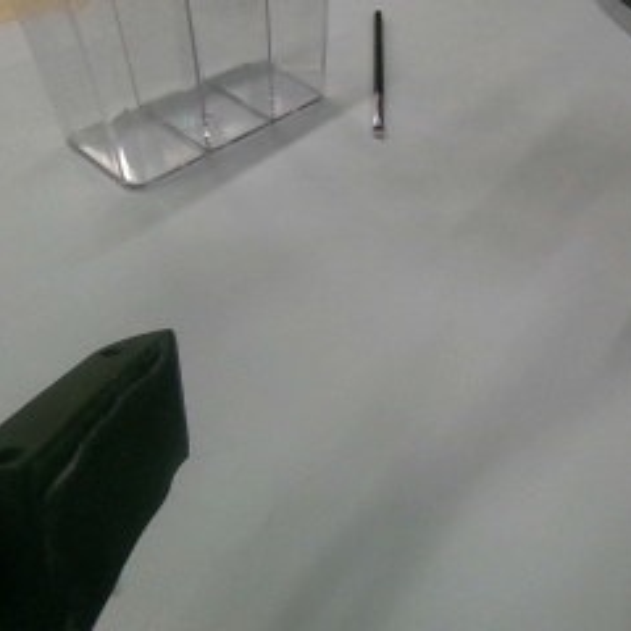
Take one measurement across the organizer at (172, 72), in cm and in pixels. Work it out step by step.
Real size ≈ 13.2 cm
Edges: (48, 93), (322, 93)
Size in the image = 322 − 48 = 274 px
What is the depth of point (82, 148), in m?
0.262
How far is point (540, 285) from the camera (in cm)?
24.2
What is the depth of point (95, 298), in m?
0.214
